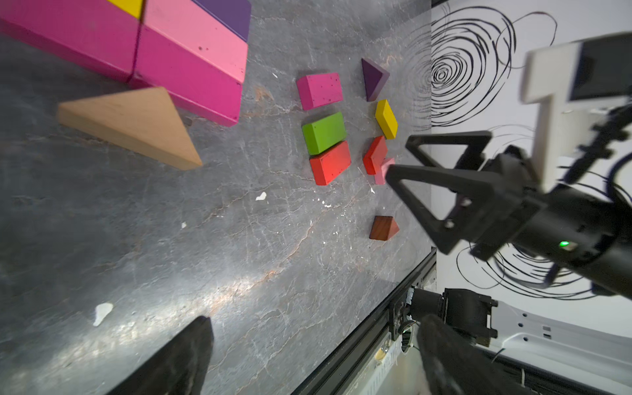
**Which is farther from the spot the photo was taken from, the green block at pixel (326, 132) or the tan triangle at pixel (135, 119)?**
The green block.

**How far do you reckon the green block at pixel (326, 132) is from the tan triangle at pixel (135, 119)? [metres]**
0.170 metres.

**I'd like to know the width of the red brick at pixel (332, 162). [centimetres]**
3.2 centimetres.

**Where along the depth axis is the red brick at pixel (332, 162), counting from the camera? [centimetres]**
24.6 centimetres.

